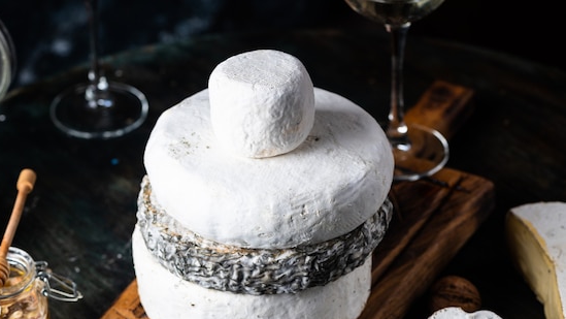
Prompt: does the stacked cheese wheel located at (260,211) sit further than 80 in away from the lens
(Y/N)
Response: N

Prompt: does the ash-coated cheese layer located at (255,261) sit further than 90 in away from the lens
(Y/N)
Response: N

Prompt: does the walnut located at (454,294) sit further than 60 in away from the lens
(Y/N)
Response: N

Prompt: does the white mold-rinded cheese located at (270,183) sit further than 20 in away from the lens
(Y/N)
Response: Y

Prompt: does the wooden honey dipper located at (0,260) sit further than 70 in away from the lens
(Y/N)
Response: N

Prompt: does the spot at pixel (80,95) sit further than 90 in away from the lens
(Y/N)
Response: N

